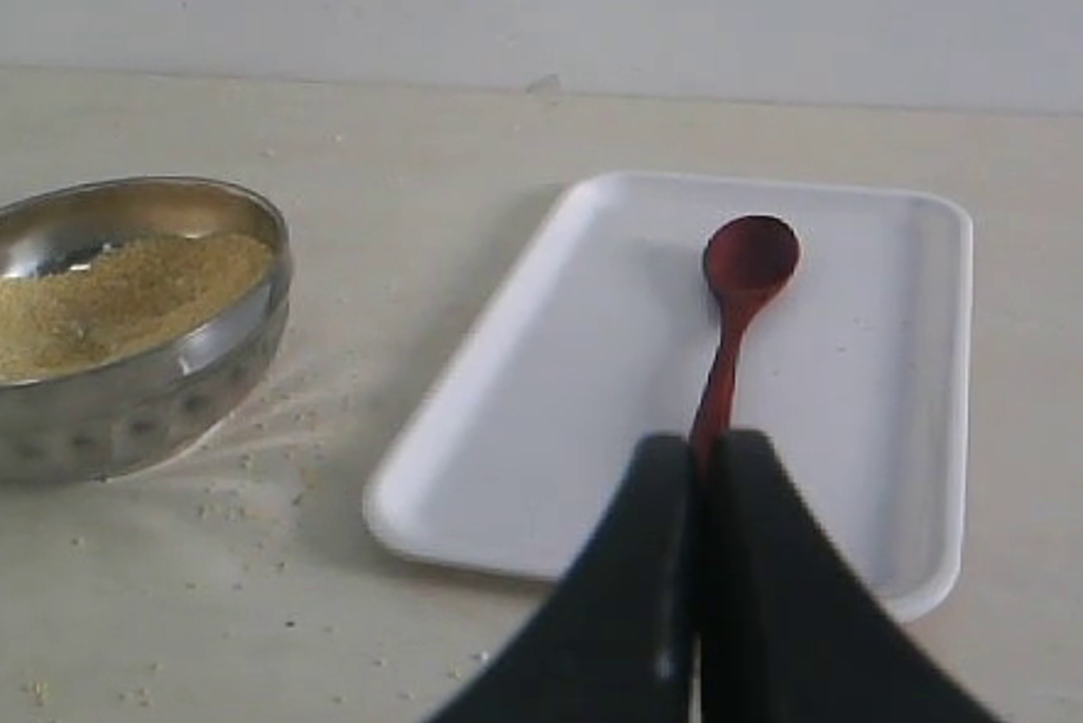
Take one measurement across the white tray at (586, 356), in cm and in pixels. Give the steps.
Actual span: about 19.7 cm
Opposite edges: (455, 355), (967, 412)
Apparent span = sqrt((967 - 455)^2 + (412 - 355)^2) = 515 px
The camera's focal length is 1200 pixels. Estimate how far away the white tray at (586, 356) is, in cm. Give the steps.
Depth = focal length * actual span / apparent span = 1200 * 19.7 / 515 = 45.9 cm
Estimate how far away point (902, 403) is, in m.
0.46
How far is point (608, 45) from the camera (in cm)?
70.2
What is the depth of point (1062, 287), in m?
0.53
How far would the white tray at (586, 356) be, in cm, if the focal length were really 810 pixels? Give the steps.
Depth = focal length * actual span / apparent span = 810 * 19.7 / 515 = 31.0 cm
